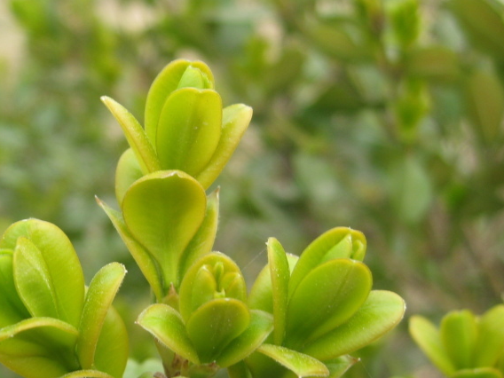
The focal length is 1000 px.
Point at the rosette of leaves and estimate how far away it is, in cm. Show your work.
Pixel: (174, 171)
Edge pixels: (156, 297), (192, 63)
Span in pixels = sqrt((192 - 156)**2 + (297 - 63)**2) = 237 px
Physical span ~ 2.1 cm
Depth = focal length * physical span / span in pixels = 1000 * 2.1 / 237 = 8.9 cm
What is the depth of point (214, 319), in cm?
8.3
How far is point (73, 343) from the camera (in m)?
0.087
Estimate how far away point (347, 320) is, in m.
0.088
